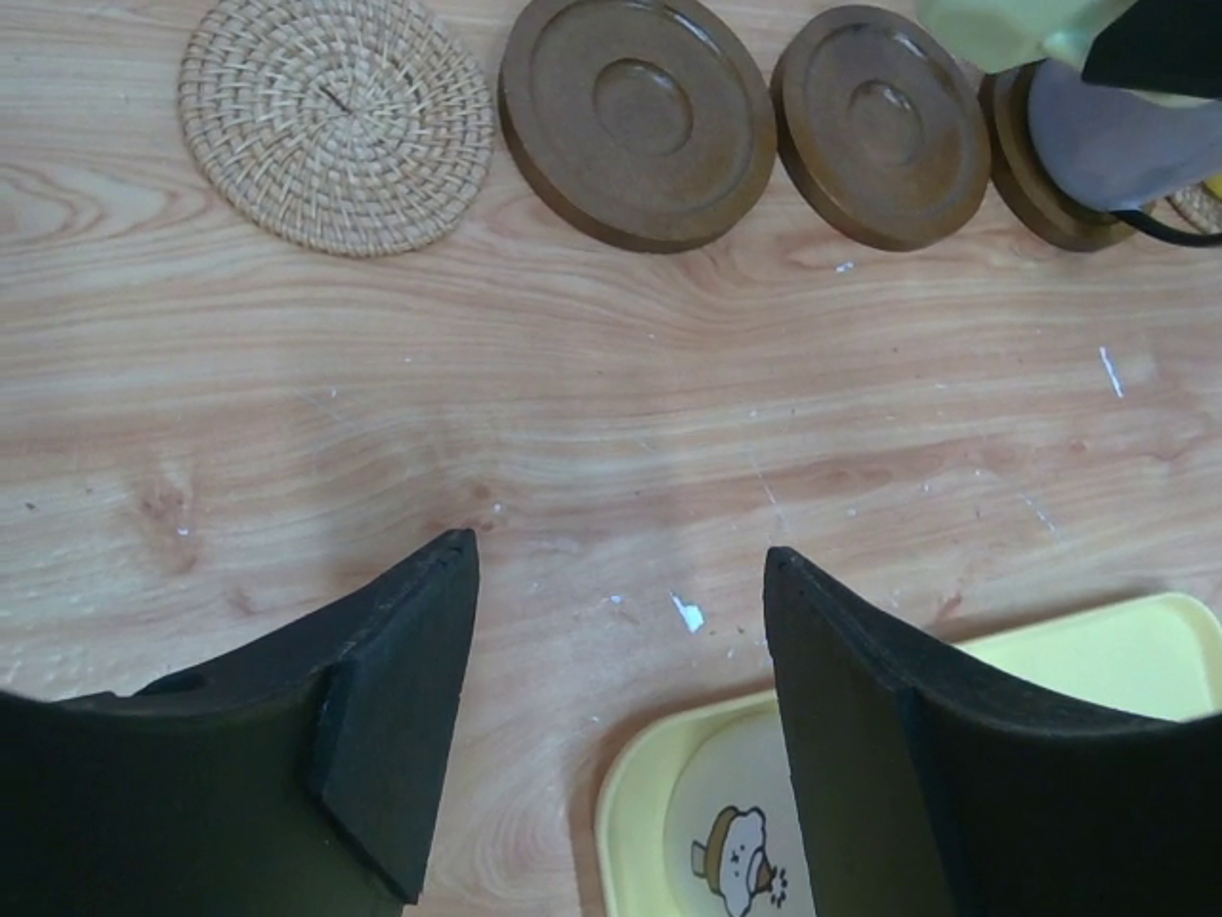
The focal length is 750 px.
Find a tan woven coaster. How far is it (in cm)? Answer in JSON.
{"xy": [337, 115], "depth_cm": 24.3}
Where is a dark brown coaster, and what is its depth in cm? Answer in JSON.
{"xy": [634, 104], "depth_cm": 28.1}
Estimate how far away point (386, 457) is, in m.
0.237
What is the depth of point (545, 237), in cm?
26.8
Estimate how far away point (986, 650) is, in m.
0.300
